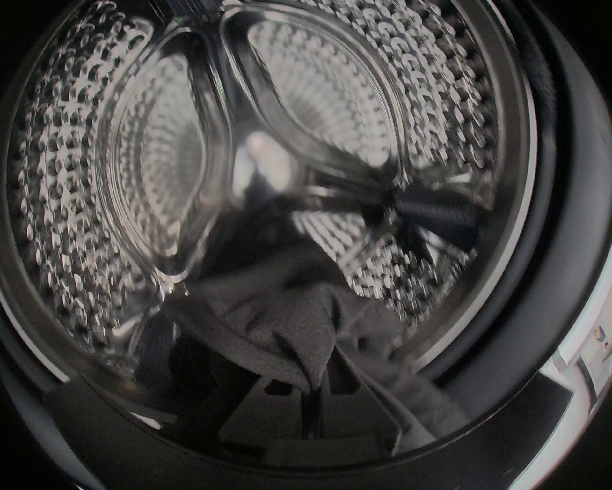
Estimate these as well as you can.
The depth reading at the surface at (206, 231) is 0.20 meters.
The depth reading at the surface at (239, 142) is 0.16 meters.
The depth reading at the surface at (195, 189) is 0.18 meters.
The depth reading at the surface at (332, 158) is 0.21 meters.
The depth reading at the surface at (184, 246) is 0.21 meters.
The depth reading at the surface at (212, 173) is 0.17 meters.
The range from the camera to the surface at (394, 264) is 0.26 meters.
